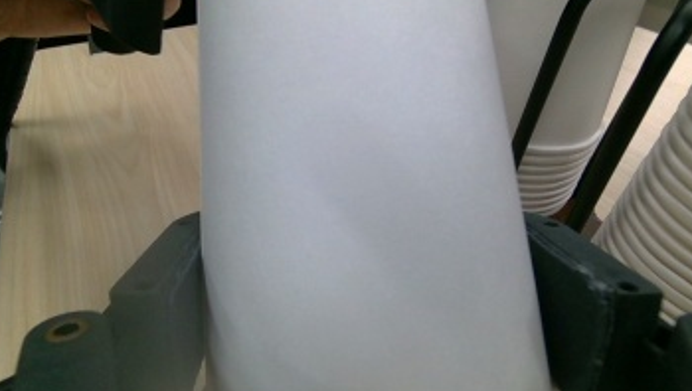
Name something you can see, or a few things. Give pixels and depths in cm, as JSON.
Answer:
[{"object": "cup", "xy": [370, 220], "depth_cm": 5.6}]

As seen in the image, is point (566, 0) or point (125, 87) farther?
point (125, 87)

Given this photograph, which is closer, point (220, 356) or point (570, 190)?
point (220, 356)

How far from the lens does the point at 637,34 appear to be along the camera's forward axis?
0.467 m

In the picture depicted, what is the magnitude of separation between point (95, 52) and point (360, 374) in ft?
1.399

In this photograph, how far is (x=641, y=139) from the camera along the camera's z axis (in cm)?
31.1

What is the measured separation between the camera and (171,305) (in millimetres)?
58

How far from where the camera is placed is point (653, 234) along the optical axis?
0.144 meters

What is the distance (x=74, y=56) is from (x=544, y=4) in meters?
0.384

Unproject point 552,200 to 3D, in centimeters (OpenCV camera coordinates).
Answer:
(10.1, 0.3, 21.5)

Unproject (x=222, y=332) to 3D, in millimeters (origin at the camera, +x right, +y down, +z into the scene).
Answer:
(-19, 21, 63)

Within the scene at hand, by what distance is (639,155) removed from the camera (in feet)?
0.971

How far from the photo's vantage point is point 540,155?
0.194 metres

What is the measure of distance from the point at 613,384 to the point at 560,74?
0.461 feet

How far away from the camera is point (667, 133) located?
144 mm

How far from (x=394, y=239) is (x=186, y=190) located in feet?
0.706

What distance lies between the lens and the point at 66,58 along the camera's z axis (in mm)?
372

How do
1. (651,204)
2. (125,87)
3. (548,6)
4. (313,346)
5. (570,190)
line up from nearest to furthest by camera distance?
1. (313,346)
2. (651,204)
3. (548,6)
4. (570,190)
5. (125,87)
